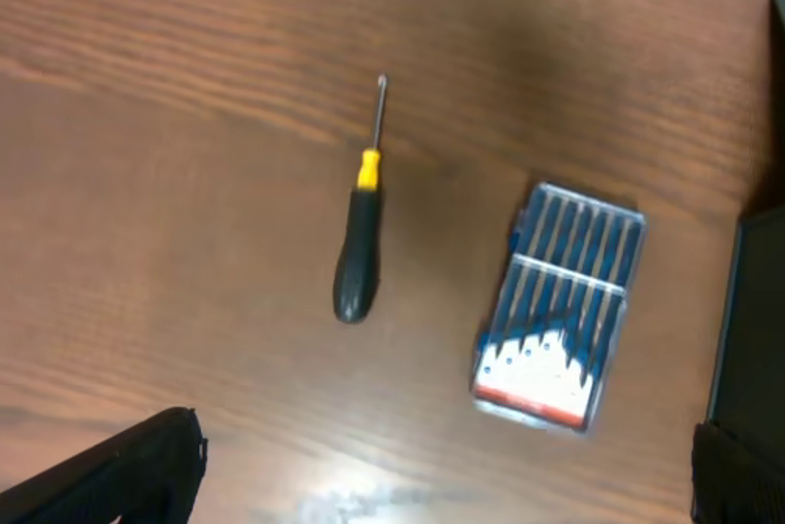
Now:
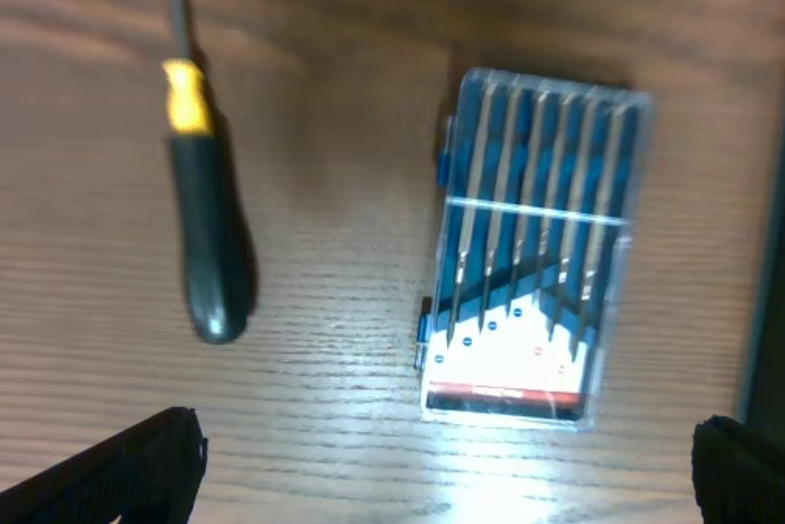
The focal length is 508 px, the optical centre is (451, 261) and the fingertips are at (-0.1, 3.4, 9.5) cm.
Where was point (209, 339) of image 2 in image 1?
[343, 319]
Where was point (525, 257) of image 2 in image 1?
[558, 306]
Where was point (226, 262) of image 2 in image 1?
[368, 271]
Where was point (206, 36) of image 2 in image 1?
[385, 141]
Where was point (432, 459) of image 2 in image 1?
[469, 450]
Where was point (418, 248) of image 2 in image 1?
[485, 292]
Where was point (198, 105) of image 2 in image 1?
[376, 175]
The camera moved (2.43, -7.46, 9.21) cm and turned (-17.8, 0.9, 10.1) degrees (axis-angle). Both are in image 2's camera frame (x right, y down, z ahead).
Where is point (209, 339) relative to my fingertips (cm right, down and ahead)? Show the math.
In image 1: (343, 319)
Lens distortion: small
With the camera's turn undone = (343, 319) rotated by (17.8, -0.9, -10.1) degrees = (332, 180)
Shift in y = 180 − 339 = -159 px
Pixels from centre = 180 − 261 = -81 px
Depth = (focal length × move down − pixels from centre × move ahead) / shift = (508 × (-7.46) − (-81) × 9.21) / (-159) = (-3789.68 − (-746.01)) / (-159) = -3043.67 / (-159) = 19.1 cm
Right of the camera = (x − centre x) × depth / focal length = (209 − 451) × 19.1 / 508 = -9.1 cm
Down from the camera = (y − centre y) × depth / focal length = (339 − 261) × 19.1 / 508 = 2.9 cm
Offset = (right, down, depth) − fingertips = (-9.1, 2.9, 19.1) − (-0.1, 3.4, 9.5) = (-9.0, -0.5, 9.6) cm
Between the fingers? no
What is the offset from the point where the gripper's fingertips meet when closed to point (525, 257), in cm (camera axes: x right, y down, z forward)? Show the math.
In image 1: (558, 306)
Lens distortion: small
With the camera's turn undone = (558, 306) rotated by (17.8, -0.9, -10.1) degrees = (545, 128)
Shift in y = 128 − 257 = -129 px
Pixels from centre = 128 − 261 = -133 px
Depth = (focal length × move down − pixels from centre × move ahead) / shift = (508 × (-7.46) − (-133) × 9.21) / (-129) = (-3789.68 − (-1224.93)) / (-129) = -2564.75 / (-129) = 19.9 cm
Right of the camera = (x − centre x) × depth / focal length = (525 − 451) × 19.9 / 508 = 2.9 cm
Down from the camera = (y − centre y) × depth / focal length = (257 − 261) × 19.9 / 508 = -0.2 cm
Offset = (right, down, depth) − fingertips = (2.9, -0.2, 19.9) − (-0.1, 3.4, 9.5) = (3.0, -3.6, 10.4) cm
Between the fingers? no
